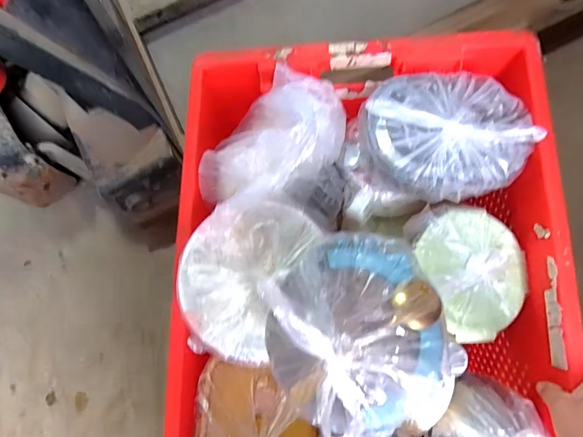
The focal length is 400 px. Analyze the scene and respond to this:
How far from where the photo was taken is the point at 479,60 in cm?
49.3

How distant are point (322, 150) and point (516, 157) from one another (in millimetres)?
212

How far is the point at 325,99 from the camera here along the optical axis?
1.462 ft

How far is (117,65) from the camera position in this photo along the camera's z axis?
0.630 metres

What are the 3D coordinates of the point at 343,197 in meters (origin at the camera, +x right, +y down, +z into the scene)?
(0.068, -0.028, 0.519)

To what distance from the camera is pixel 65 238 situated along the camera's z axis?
0.887 metres

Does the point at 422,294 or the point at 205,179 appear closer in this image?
the point at 422,294

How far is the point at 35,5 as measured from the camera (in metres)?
0.515

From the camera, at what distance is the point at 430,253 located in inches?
17.59

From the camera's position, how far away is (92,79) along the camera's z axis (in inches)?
23.31

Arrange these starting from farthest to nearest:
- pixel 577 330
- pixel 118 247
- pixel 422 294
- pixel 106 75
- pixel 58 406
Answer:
1. pixel 118 247
2. pixel 58 406
3. pixel 106 75
4. pixel 577 330
5. pixel 422 294

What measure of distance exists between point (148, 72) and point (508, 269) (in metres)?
0.819

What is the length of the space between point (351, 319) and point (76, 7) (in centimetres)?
55.2

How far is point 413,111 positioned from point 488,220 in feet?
0.522

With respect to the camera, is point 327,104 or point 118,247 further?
point 118,247

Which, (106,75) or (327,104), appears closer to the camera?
(327,104)

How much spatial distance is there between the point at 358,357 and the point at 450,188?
22.3 cm

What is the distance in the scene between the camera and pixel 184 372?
1.442ft

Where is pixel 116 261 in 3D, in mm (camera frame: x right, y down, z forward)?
(-378, 93, 860)

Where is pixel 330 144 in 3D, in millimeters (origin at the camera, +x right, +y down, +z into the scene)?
(45, -87, 466)

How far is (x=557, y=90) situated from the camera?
894mm

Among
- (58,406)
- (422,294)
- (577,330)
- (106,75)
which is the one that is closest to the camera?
(422,294)

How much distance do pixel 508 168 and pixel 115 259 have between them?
0.766 meters
